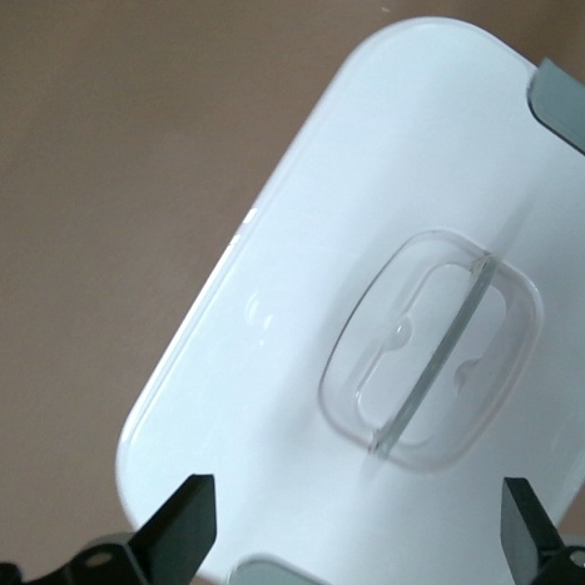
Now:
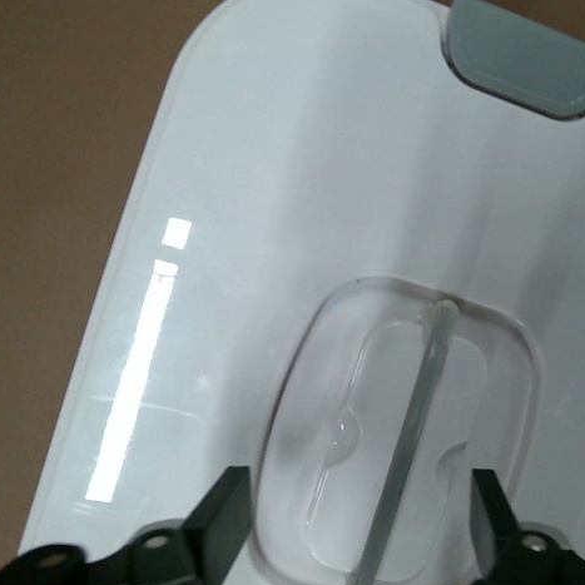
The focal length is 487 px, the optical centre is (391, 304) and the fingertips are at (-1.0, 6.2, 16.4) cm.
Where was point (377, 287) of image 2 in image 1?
[446, 239]
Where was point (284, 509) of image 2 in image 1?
[346, 375]
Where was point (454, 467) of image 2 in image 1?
[466, 375]
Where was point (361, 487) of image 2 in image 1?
[403, 371]
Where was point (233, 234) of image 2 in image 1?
[357, 184]
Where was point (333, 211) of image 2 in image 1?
[428, 181]
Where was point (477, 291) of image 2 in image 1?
[512, 258]
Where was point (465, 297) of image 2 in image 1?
[502, 260]
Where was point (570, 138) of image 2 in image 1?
out of view
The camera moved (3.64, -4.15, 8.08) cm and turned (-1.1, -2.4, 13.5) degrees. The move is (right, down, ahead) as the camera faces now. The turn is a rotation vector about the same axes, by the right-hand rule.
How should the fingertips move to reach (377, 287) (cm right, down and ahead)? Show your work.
In image 1: (446, 239)
Lens distortion: small
With the camera's turn undone = (446, 239) rotated by (1.1, 2.4, -13.5) degrees = (449, 216)
Shift in x = 449 - 377 = 72 px
Pixels from centre = 449 - 391 = 58 px
Depth = (focal length · move right - pixels from centre · move ahead) / shift = (487 · 3.64 - 58 · 8.08) / 72 = (1772.68 - 468.64) / 72 = 1304.04 / 72 = 18.1 cm
Right of the camera = (x - centre x) · depth / focal length = (377 - 391) · 18.1 / 487 = -0.5 cm
Down from the camera = (y - centre y) · depth / focal length = (287 - 304) · 18.1 / 487 = -0.6 cm
From the fingertips = (right, down, depth) - fingertips = (-0.5, -0.6, 18.1) - (-1.0, 6.2, 16.4) = (0.5, -6.8, 1.7) cm
Between the fingers? no
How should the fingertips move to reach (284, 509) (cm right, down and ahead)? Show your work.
In image 1: (346, 375)
Lens distortion: small
With the camera's turn undone = (346, 375) rotated by (1.1, 2.4, -13.5) degrees = (383, 372)
Shift in y = 372 - 509 = -137 px
Pixels from centre = 372 - 304 = 68 px
Depth = (focal length · move down - pixels from centre · move ahead) / shift = (487 · (-4.15) - 68 · 8.08) / (-137) = (-2021.05 - 549.44) / (-137) = -2570.49 / (-137) = 18.8 cm
Right of the camera = (x - centre x) · depth / focal length = (284 - 391) · 18.8 / 487 = -4.1 cm
Down from the camera = (y - centre y) · depth / focal length = (509 - 304) · 18.8 / 487 = 7.9 cm
From the fingertips = (right, down, depth) - fingertips = (-4.1, 7.9, 18.8) - (-1.0, 6.2, 16.4) = (-3.1, 1.7, 2.4) cm
Between the fingers? no
